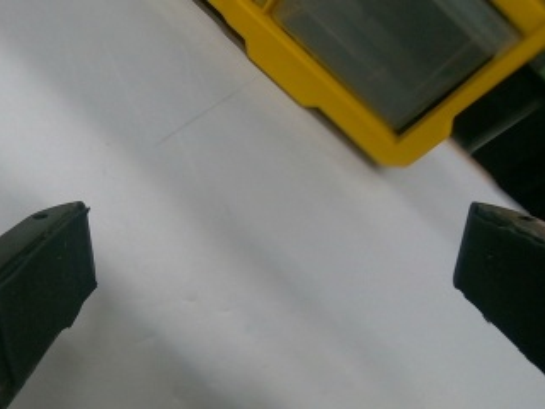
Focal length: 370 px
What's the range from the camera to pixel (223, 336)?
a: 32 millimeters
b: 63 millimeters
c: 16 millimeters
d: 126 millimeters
d
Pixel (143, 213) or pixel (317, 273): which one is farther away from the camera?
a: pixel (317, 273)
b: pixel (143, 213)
a
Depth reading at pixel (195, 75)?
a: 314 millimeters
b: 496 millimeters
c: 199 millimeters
c
